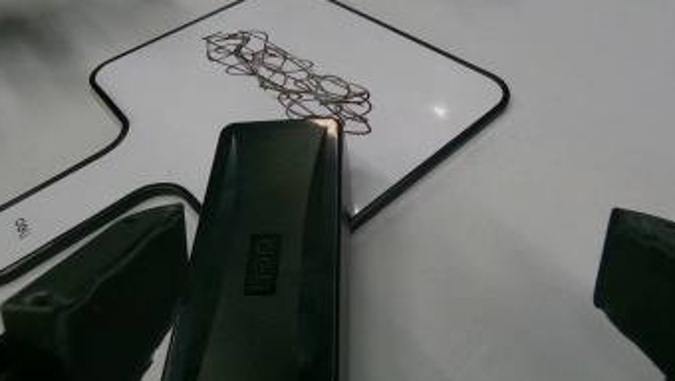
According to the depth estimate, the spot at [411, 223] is 18 centimetres from the camera.
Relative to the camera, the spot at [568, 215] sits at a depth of 17 centimetres.
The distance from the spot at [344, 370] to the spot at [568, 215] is 11 centimetres.
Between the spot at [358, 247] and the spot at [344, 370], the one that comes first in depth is the spot at [344, 370].
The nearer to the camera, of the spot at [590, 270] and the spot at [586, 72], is the spot at [590, 270].
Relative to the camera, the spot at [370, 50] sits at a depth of 26 centimetres.
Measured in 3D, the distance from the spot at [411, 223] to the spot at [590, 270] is 7 centimetres.
